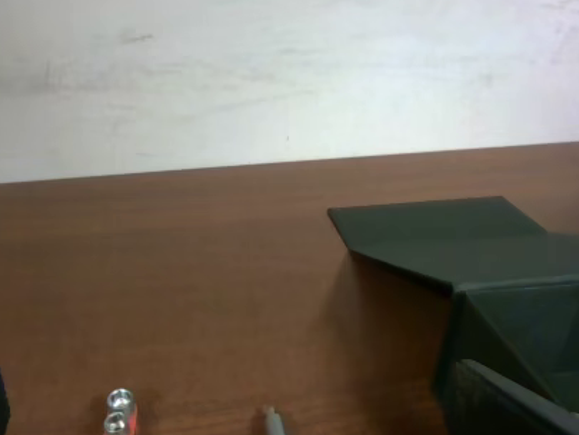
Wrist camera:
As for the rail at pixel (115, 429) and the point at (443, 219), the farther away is the point at (443, 219).
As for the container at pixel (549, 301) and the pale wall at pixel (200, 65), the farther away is the pale wall.
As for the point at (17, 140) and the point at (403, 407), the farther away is the point at (17, 140).
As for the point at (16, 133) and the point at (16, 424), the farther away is the point at (16, 133).
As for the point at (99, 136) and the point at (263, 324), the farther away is the point at (99, 136).
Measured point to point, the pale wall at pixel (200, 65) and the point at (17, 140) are 9.9 in apart.
